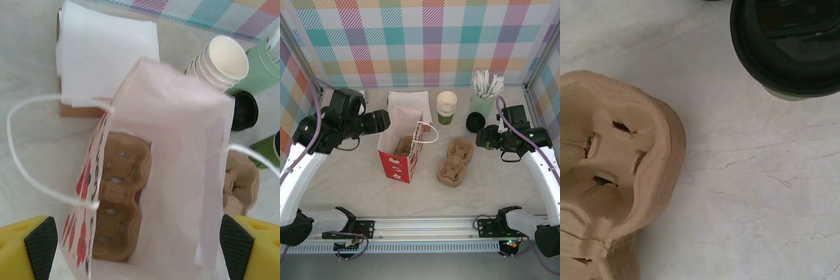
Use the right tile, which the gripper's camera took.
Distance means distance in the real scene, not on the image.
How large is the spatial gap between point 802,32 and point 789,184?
0.151 m

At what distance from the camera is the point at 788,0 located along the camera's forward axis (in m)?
0.183

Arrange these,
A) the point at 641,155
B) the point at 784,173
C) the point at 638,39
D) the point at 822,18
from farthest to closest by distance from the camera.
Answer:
the point at 638,39, the point at 784,173, the point at 641,155, the point at 822,18

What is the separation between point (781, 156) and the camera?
0.298 meters

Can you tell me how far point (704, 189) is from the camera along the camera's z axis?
0.308 m

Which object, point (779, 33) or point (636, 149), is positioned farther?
point (636, 149)

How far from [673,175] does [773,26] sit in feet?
0.415

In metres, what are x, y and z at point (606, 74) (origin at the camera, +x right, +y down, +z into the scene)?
(-0.090, -0.063, 0.331)

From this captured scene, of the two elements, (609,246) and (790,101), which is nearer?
(609,246)

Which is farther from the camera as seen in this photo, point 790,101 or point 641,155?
point 790,101

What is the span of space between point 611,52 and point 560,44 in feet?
0.181

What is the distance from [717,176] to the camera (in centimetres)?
30.7

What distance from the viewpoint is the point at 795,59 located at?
0.181 meters

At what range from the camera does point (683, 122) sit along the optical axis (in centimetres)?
31.5

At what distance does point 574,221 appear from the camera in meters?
0.235

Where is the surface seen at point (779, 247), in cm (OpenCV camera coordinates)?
(6.8, 9.2, 29.4)

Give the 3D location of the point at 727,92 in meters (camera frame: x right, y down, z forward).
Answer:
(0.024, -0.042, 0.309)

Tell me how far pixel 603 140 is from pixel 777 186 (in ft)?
0.494

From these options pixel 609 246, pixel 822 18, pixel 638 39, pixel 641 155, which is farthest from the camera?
pixel 638 39

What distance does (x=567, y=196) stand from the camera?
0.245m

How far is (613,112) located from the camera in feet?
0.839

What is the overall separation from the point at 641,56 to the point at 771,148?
0.483ft

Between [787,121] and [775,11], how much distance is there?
0.429 feet
